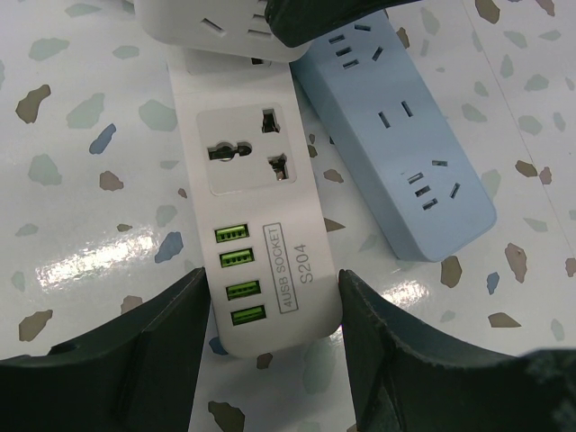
Input: I need to know: is the surface at 301,225 nearer the camera than the surface at 97,81 is? (yes/no)
Output: Yes.
Input: Would you say the surface at 295,366 sits under 6.7 centimetres away from the camera? (yes/no)
Output: No.
Input: camera to the surface at 499,143 distance pls
Output: About 19.3 centimetres.
Input: Estimate the distance that separates the white strip located at 243,171 and the surface at 295,366.
Output: About 9.1 centimetres.
